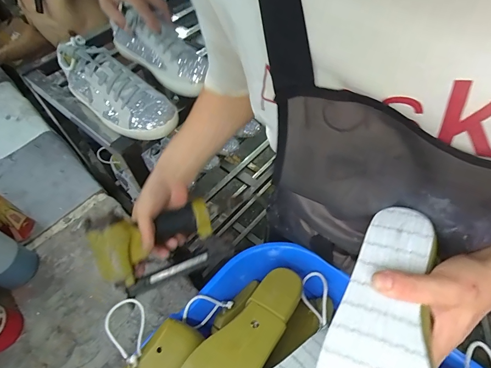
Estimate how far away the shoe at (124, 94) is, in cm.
48.0
